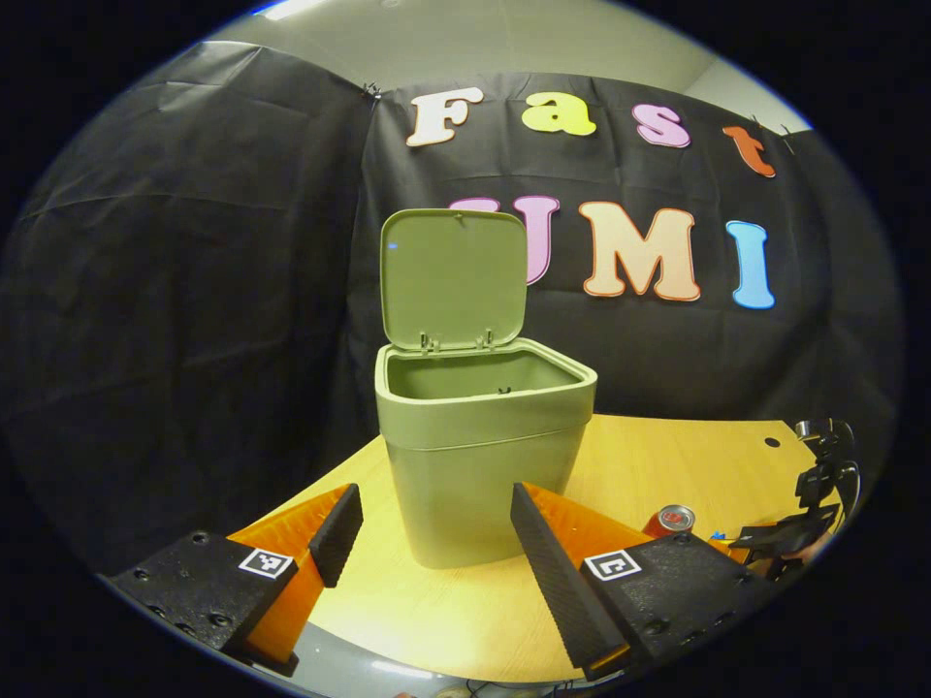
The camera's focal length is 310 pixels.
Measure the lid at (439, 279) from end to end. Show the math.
Physical span ≈ 17.6 cm
Opposite edges: (380, 279), (525, 279)
Apparent span = 525 − 380 = 145 px
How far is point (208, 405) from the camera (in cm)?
50.5
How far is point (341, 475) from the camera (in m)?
0.48
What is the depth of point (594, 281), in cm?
67.8
